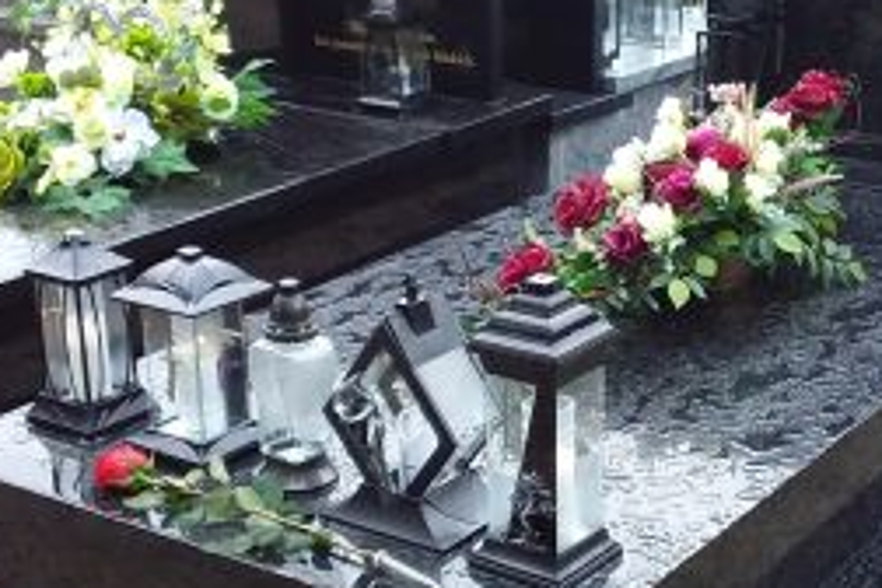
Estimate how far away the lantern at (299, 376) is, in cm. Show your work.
Opposite edges: (294, 278), (294, 498)
Physical span ~ 25.1 cm
Apparent span = 498 - 278 = 220 px
Focal length ~ 1810 px
Depth = focal length * physical span / apparent span = 1810 * 25.1 / 220 = 206.5 cm
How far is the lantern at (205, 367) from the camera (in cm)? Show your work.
Opposite edges: (193, 244), (192, 464)
Physical span ~ 26.5 cm
Apparent span = sqrt((193 - 192)**2 + (464 - 244)**2) = 220 px
Depth = focal length * physical span / apparent span = 1810 * 26.5 / 220 = 218.0 cm
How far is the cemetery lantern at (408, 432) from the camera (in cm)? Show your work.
Opposite edges: (414, 279), (403, 545)
Physical span ~ 32.6 cm
Apparent span = sqrt((414 - 403)**2 + (545 - 279)**2) = 266 px
Depth = focal length * physical span / apparent span = 1810 * 32.6 / 266 = 221.8 cm
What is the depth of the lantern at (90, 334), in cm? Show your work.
Opposite edges: (85, 230), (80, 442)
Physical span ~ 29.3 cm
Apparent span = sqrt((85 - 80)**2 + (442 - 230)**2) = 212 px
Depth = focal length * physical span / apparent span = 1810 * 29.3 / 212 = 250.2 cm
